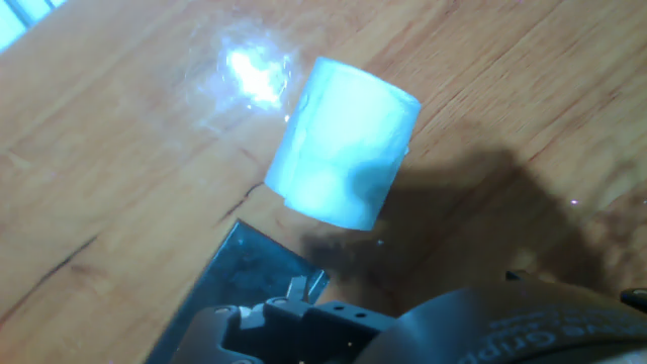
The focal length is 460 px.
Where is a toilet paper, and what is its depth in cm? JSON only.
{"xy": [342, 148], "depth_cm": 32.3}
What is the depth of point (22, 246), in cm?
40.7
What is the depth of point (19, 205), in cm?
40.2
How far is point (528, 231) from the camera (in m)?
0.443
